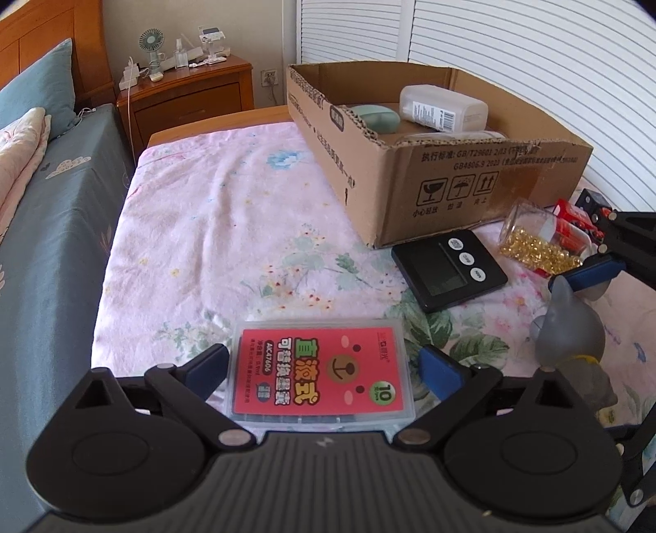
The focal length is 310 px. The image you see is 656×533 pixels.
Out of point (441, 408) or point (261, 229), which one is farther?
point (261, 229)

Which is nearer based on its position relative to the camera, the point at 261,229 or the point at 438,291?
the point at 438,291

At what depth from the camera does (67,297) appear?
0.958 ft

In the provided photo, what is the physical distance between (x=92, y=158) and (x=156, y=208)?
52.2 centimetres

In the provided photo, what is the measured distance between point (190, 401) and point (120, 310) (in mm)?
132

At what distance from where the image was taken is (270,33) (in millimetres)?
1080

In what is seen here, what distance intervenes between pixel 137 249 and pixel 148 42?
1.112 meters

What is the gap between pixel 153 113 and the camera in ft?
2.590

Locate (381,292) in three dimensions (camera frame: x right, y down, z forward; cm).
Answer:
(3.4, 1.0, 18.0)

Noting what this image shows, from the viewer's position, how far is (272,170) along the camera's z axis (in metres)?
0.262

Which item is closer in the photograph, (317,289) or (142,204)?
(317,289)

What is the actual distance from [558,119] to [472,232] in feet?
1.491

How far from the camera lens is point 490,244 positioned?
8.13 inches

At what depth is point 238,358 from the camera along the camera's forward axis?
14.4 centimetres

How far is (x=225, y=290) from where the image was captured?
17.8cm

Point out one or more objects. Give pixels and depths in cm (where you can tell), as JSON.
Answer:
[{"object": "flat red-labelled plastic case", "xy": [322, 373], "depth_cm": 14.0}, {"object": "white bottle", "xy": [443, 109], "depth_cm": 26.3}, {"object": "wooden nightstand", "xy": [184, 98], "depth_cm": 81.1}, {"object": "floral sheet", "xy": [213, 229], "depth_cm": 21.2}, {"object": "green oval case", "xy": [375, 119], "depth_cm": 26.7}, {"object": "bed", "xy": [44, 213]}]

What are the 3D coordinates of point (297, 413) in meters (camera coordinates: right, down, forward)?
(-0.012, 0.063, 0.129)

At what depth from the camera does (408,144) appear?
14.1 cm
